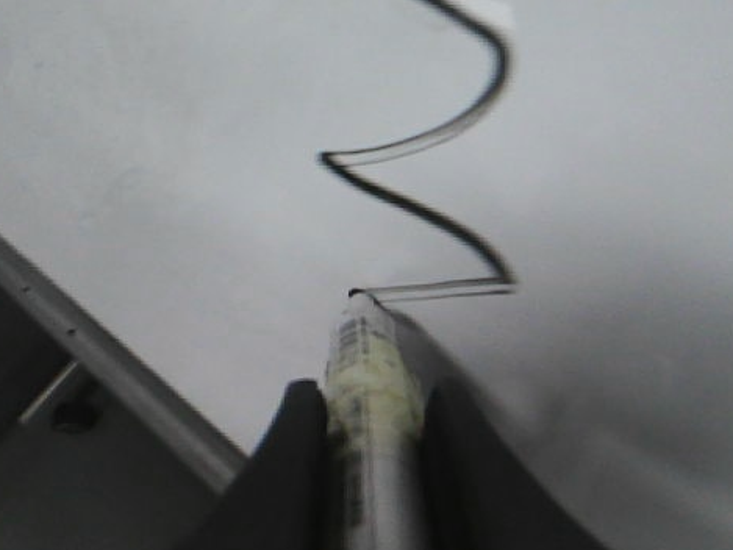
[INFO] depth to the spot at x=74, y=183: 250 millimeters
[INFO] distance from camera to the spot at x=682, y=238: 140 millimeters
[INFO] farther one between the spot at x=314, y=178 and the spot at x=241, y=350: the spot at x=241, y=350
